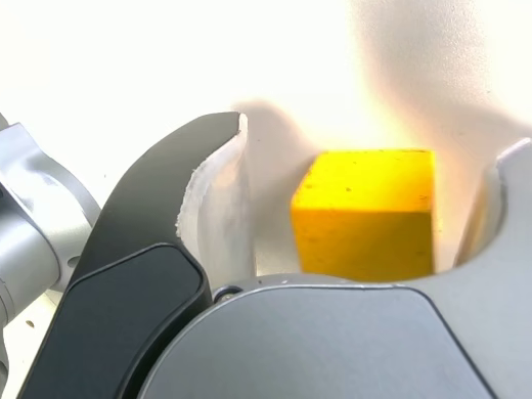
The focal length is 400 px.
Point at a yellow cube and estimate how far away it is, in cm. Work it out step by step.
Position in the image: (361, 202)
Edge pixels: (292, 216), (431, 216)
Size in pixels = 431 - 292 = 139 px
Physical size ~ 3.9 cm
Depth = focal length * physical size / size in pixels = 400 * 3.9 / 139 = 11.2 cm
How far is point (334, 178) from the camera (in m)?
0.132
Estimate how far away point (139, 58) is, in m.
0.171
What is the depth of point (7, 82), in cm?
21.4
